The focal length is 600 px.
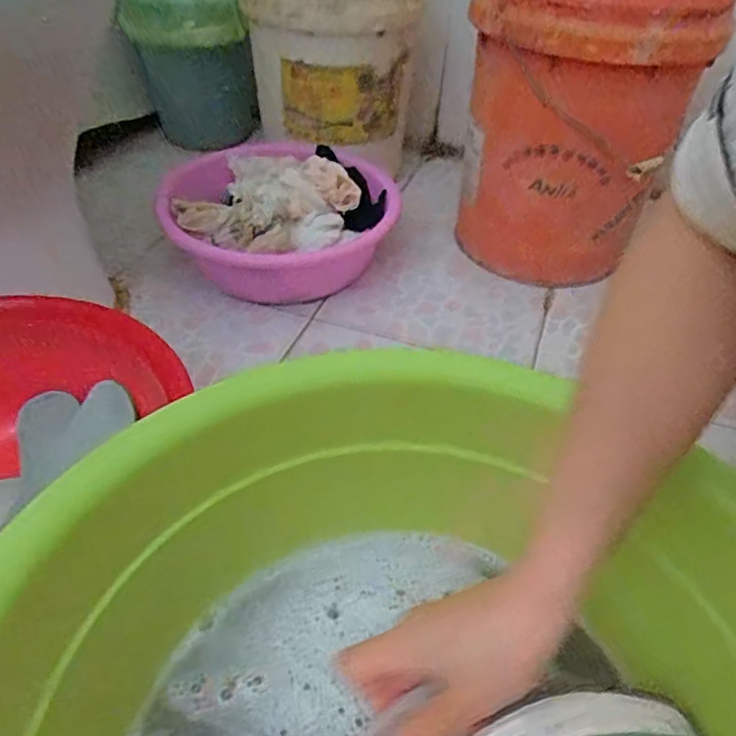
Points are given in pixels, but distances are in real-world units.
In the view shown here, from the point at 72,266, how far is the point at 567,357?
68.8cm

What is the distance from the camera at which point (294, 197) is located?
0.80 metres

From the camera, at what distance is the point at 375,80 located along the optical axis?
0.92m

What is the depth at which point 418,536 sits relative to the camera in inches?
20.20

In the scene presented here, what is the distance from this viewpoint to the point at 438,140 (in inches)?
47.15

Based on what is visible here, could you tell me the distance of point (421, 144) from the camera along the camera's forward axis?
114.5 cm

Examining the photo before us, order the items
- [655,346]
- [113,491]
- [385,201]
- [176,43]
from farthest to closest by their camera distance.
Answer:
1. [176,43]
2. [385,201]
3. [113,491]
4. [655,346]

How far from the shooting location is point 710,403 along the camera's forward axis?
1.032 feet

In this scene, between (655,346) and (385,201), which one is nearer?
(655,346)

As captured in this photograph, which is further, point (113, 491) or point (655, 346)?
point (113, 491)

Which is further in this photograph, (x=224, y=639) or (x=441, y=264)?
(x=441, y=264)

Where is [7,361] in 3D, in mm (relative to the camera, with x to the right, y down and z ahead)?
(-349, -7, 577)

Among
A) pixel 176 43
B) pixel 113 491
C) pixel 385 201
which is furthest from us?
pixel 176 43

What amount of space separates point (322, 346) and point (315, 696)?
438 mm

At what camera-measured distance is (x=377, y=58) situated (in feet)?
2.97

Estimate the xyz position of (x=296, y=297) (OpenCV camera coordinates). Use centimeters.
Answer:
(-9.6, -9.5, 80.2)

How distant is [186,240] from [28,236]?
9.61 inches

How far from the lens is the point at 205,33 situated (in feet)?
3.36

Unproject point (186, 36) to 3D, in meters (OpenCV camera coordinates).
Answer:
(-0.312, -0.571, 1.026)

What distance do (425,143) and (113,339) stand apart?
31.75 inches

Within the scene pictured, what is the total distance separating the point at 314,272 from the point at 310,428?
1.232 ft

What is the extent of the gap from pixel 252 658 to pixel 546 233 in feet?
2.38

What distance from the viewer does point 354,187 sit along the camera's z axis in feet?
2.70
